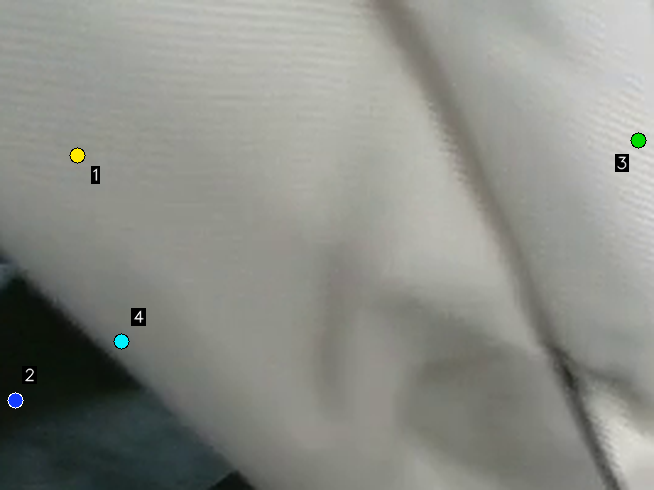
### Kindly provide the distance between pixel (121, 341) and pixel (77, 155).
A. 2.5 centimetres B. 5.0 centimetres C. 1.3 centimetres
A

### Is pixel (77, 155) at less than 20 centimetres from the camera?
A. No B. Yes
B

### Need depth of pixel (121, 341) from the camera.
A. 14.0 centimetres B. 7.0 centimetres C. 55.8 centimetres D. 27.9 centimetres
A

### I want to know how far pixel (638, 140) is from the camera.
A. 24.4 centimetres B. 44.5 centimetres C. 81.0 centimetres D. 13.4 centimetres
D

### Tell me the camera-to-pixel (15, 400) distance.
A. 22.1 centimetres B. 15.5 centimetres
B

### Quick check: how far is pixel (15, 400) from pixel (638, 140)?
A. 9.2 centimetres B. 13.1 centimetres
A

